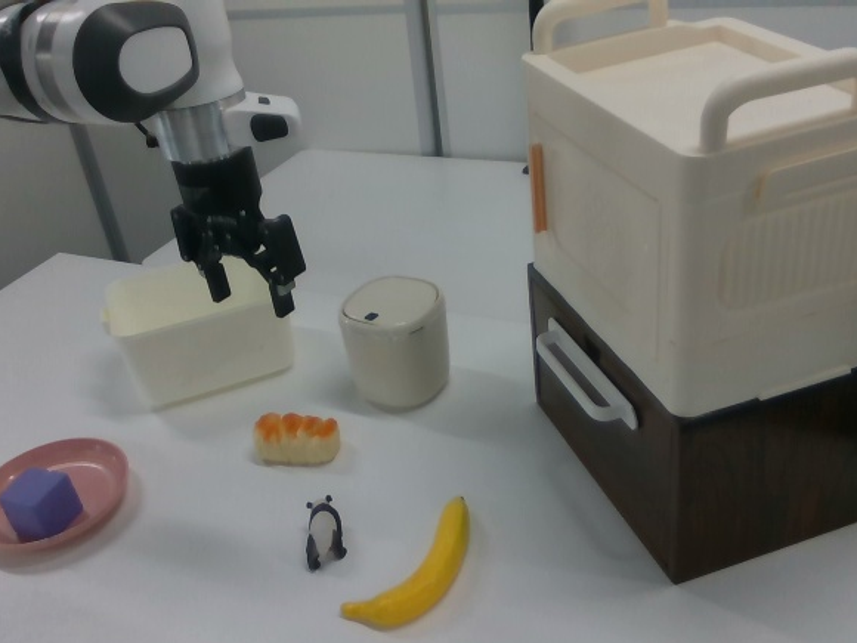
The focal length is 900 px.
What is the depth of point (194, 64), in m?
0.731
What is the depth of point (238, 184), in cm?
82.0
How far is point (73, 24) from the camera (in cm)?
66.8
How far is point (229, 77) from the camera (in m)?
0.782
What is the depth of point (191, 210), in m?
0.833
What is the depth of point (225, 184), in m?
0.813
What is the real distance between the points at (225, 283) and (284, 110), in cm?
21.6
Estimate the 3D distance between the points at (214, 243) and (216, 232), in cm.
1.7
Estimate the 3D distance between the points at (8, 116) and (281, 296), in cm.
28.2
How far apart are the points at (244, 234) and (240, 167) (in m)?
0.064
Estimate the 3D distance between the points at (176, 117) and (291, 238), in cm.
14.8
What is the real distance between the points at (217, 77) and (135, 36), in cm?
10.4
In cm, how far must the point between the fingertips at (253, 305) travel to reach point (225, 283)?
4.7
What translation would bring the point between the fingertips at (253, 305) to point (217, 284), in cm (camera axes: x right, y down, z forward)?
-3.9, -2.2, 1.4
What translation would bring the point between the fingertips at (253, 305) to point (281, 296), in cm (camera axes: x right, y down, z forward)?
3.5, -0.6, -4.6
